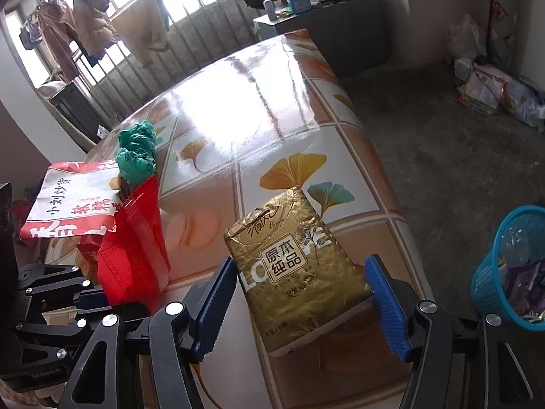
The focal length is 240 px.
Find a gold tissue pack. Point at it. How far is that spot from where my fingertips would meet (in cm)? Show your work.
Where the fingertips would meet: at (305, 268), depth ≈ 12.9 cm
Gold tissue pack: at (301, 285), depth ≈ 9.8 cm
Ahead = object depth − fingertip depth = 9.8 − 12.9 = -3.1 cm
Right of the fingertips ≈ -0.2 cm
Down from the fingertips ≈ -0.1 cm
Straight-line distance = √(ahead² + right² + down²) = √((-3.1)² + (-0.2)² + (-0.1)²) = 3.1 cm
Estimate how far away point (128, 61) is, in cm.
154.7
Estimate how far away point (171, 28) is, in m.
1.509
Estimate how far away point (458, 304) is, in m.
0.453
